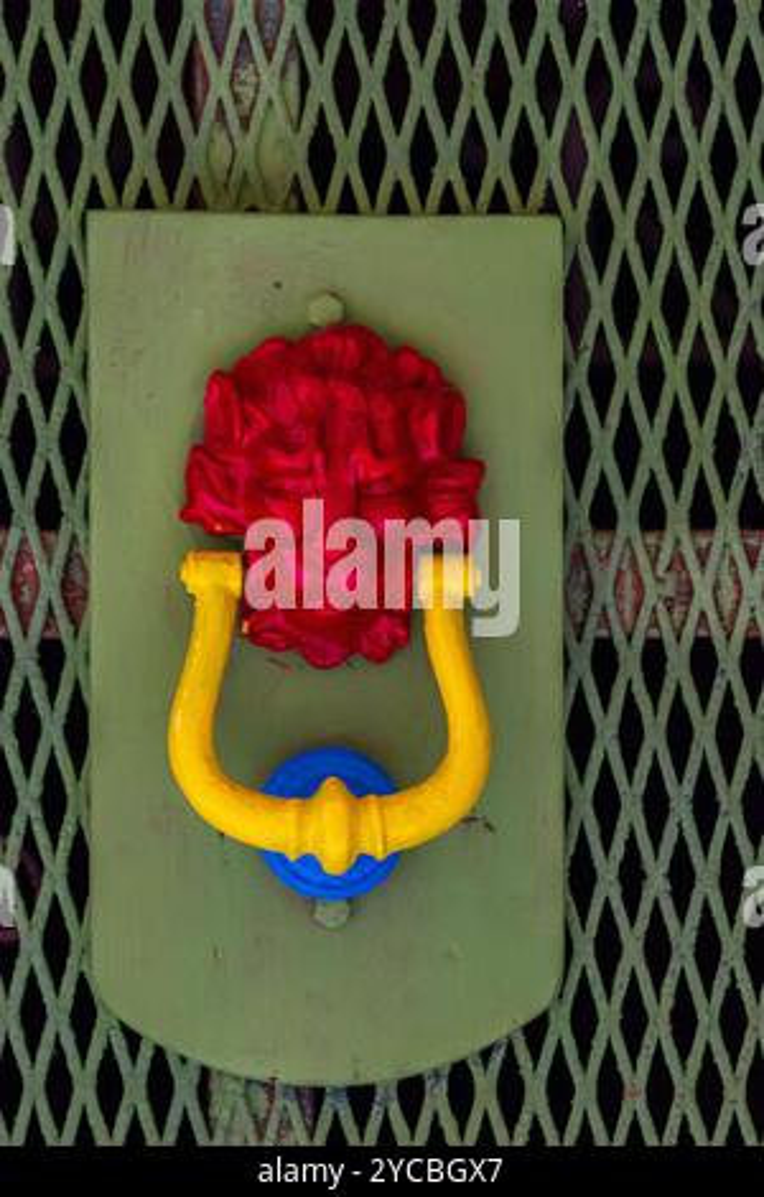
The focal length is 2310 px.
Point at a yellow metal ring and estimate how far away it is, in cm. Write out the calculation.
Pixel: (332, 803)
Opposite edges: (174, 706), (490, 762)
Apparent size = √((490 - 174)² + (762 - 706)²) = 321 px
True size ≈ 10.5 cm
Distance = focal length × true size / apparent size = 2310 × 10.5 / 321 = 75.6 cm
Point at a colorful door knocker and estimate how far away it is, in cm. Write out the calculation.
Pixel: (352, 469)
Opposite edges: (327, 897), (332, 332)
Apparent size = √((332 - 327)² + (897 - 332)²) = 565 px
True size ≈ 18.8 cm
Distance = focal length × true size / apparent size = 2310 × 18.8 / 565 = 76.9 cm
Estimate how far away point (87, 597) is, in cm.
82.6
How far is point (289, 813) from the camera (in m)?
0.750
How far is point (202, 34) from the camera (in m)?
0.816
